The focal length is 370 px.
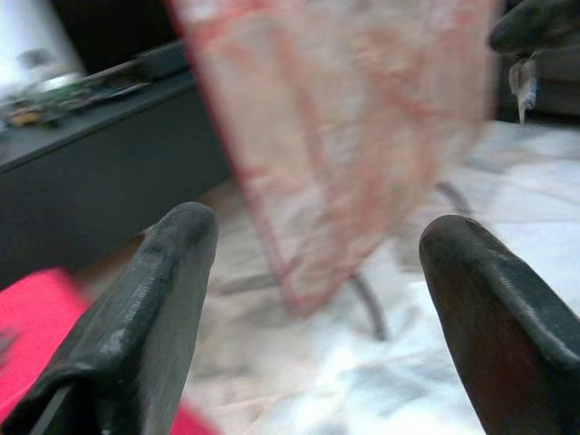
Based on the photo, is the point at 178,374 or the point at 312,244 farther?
the point at 312,244

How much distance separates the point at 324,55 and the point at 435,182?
47.6cm

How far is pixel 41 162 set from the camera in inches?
34.10

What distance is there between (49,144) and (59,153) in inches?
1.22

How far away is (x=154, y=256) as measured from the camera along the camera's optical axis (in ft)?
0.24

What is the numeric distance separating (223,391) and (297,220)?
0.52 m

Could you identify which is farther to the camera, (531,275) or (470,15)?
(470,15)

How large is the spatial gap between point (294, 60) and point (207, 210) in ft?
1.56

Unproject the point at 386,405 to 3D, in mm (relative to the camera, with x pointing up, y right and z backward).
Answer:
(-408, 204, -789)

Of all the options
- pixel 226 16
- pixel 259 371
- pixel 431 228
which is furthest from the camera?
pixel 259 371

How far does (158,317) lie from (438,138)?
0.89m

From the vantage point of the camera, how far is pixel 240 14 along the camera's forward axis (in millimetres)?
450

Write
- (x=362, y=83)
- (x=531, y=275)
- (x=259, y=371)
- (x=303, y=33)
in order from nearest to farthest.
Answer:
(x=531, y=275), (x=303, y=33), (x=362, y=83), (x=259, y=371)

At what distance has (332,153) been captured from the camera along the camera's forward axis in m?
0.62

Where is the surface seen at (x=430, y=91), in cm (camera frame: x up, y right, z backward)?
(26.8, 29.7, -78.5)

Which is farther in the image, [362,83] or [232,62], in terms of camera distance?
[362,83]

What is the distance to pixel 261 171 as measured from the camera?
0.54 metres

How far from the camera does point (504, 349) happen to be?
6.5 cm

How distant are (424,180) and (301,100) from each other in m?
0.44

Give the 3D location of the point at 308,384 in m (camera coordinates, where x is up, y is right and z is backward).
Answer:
(-0.392, 0.039, -0.855)

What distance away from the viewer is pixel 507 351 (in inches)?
2.52

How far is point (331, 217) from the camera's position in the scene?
0.67m

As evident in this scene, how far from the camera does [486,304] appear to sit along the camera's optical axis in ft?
0.23
